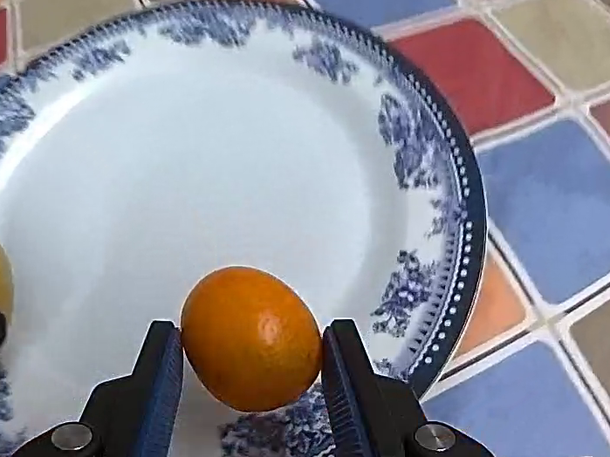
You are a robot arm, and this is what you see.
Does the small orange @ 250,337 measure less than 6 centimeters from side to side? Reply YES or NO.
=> YES
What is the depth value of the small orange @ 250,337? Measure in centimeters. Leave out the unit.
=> 11.4
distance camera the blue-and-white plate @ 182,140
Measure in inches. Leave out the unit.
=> 8.5
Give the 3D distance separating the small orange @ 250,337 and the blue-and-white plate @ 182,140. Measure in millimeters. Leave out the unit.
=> 117
